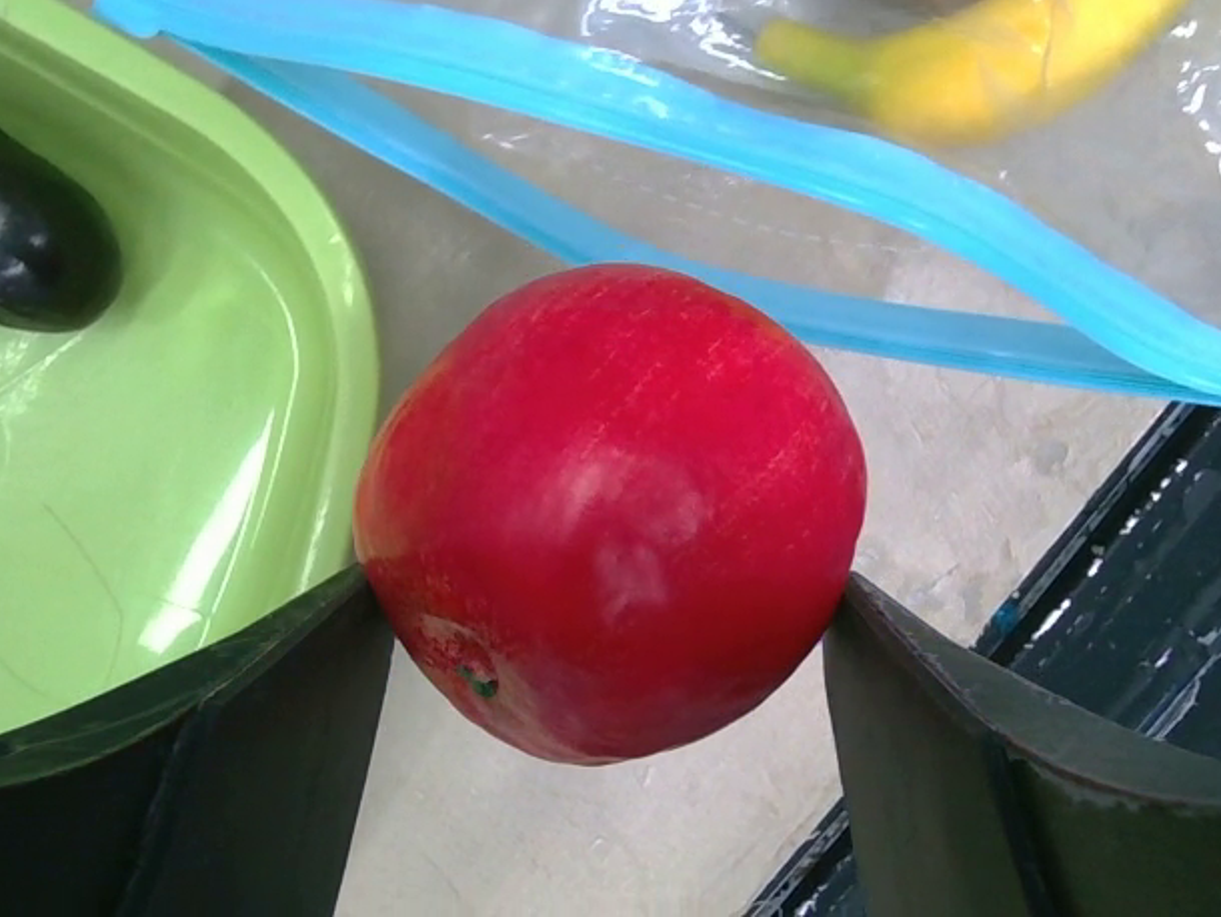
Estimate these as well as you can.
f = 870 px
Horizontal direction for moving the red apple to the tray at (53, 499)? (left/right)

Left.

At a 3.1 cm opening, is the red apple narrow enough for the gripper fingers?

No.

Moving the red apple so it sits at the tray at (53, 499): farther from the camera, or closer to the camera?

Farther.

